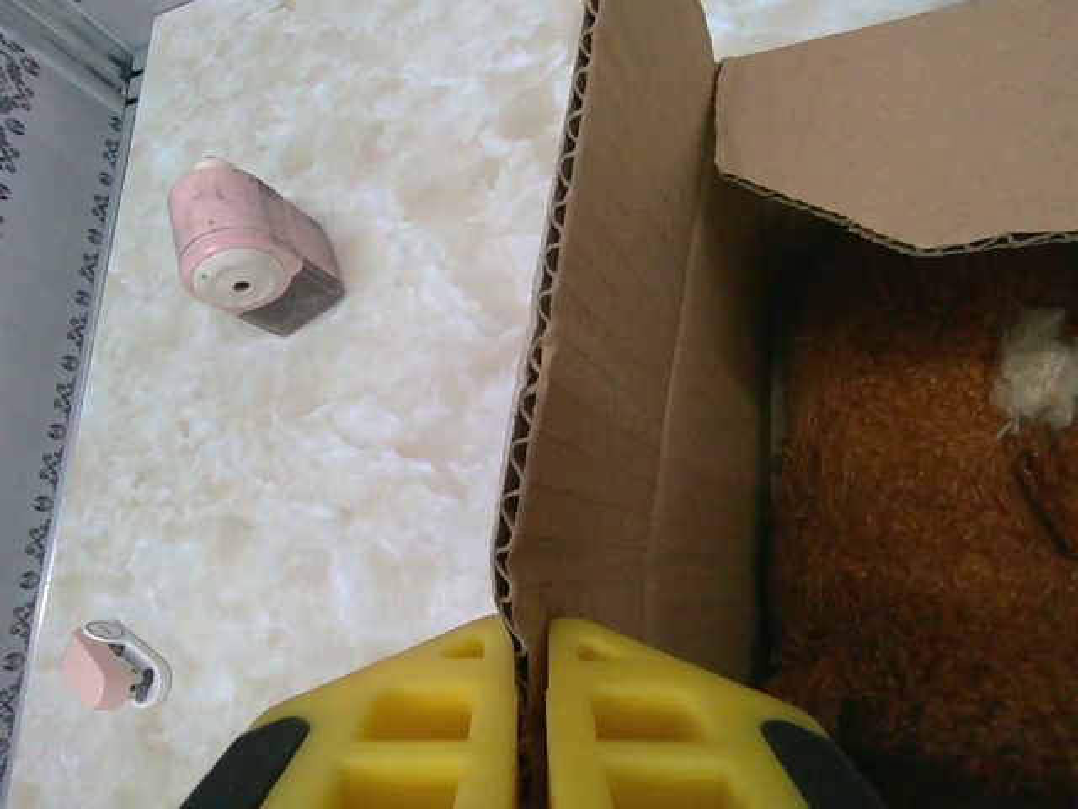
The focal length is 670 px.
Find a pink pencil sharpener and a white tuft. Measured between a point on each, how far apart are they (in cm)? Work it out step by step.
Pink pencil sharpener: pixel (255, 253), depth ≈ 34.4 cm
White tuft: pixel (1036, 361), depth ≈ 20.4 cm
Gap in the image plane ≈ 30.8 cm
Depth gap = 34.4 − 20.4 = 14.0 cm
Total distance = √(gap in the image plane² + depth gap²) = √(30.8² + 14.0²) = 33.8 cm
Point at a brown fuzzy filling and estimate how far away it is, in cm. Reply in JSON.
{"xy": [910, 525], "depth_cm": 20.1}
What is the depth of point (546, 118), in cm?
38.1
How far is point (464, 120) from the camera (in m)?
0.405
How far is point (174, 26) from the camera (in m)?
0.553
